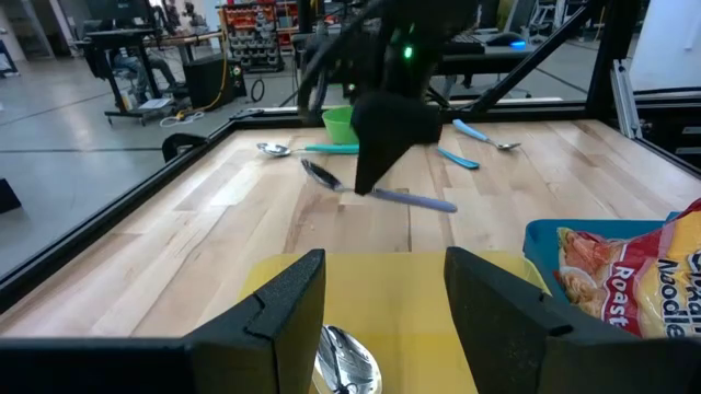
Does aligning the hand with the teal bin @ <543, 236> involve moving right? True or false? true
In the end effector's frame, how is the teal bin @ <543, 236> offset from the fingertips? 13.1 cm right / 6.0 cm down / 14.1 cm forward
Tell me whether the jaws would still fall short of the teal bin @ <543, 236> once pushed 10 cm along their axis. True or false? true
